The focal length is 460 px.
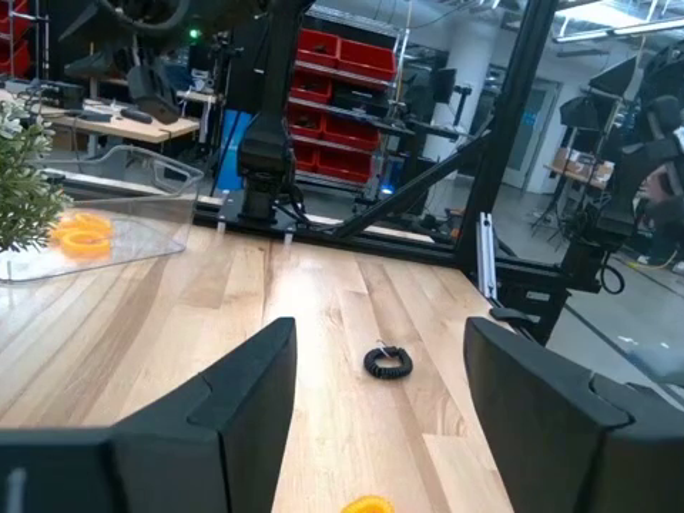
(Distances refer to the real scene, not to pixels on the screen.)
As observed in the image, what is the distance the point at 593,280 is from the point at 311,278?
57.8 centimetres

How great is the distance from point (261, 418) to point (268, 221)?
2.323 feet

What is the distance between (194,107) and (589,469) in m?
4.113

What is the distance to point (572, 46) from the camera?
4468mm

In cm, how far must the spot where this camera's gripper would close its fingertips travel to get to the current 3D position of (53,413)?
30.7

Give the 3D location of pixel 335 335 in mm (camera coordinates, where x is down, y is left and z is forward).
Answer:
(87, 7, 505)

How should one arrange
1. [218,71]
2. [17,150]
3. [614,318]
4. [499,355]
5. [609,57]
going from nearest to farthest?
[499,355]
[17,150]
[614,318]
[218,71]
[609,57]

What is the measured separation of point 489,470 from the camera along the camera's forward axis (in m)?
0.354

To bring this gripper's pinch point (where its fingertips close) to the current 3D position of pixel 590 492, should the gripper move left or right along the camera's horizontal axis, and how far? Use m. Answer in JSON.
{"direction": "right", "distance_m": 0.024}

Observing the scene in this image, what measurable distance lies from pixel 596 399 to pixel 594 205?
90.2 centimetres

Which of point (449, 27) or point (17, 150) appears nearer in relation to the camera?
point (17, 150)

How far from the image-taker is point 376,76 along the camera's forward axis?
12.061 ft

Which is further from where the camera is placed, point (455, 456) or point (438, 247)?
point (438, 247)

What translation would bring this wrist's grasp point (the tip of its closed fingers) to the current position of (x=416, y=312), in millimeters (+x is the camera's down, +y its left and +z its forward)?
(55, -89, 502)

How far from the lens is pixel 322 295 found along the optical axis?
596 millimetres

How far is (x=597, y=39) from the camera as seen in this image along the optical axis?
4.420 meters

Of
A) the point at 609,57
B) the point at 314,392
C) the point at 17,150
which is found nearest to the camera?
the point at 17,150

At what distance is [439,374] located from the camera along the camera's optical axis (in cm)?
47.7

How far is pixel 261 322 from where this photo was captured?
49.6cm

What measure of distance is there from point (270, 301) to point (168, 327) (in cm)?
13.2

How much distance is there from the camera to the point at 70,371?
0.358m

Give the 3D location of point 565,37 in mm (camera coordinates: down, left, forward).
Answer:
(-2116, -2157, 4444)

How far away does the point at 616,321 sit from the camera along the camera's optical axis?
11.337ft

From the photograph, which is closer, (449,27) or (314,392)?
(314,392)

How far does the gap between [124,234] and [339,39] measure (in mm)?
3462

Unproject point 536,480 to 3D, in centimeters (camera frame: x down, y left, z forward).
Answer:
(3.7, -3.2, 7.5)

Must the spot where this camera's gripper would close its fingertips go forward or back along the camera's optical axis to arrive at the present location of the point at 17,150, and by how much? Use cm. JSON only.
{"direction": "forward", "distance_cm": 20.3}
